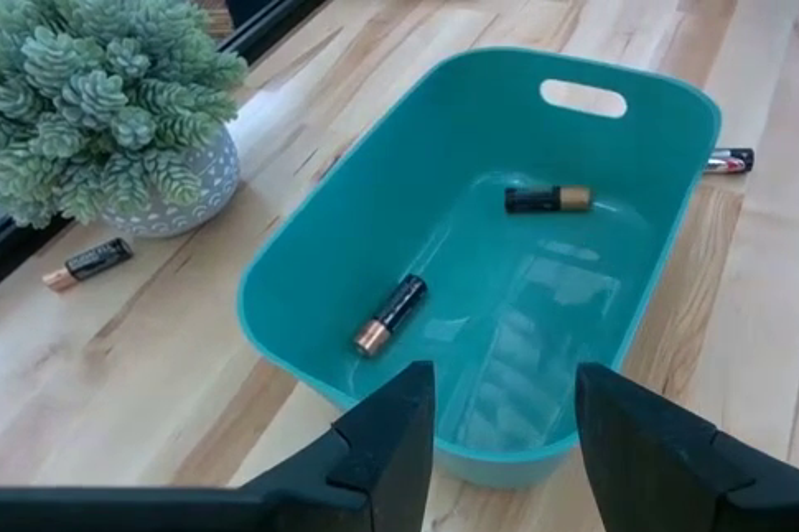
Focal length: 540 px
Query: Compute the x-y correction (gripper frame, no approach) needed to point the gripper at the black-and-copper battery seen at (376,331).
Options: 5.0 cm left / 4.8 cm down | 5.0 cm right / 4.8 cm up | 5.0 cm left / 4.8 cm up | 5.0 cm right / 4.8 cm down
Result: 5.0 cm left / 4.8 cm down
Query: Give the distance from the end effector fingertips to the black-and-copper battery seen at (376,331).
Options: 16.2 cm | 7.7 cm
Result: 16.2 cm
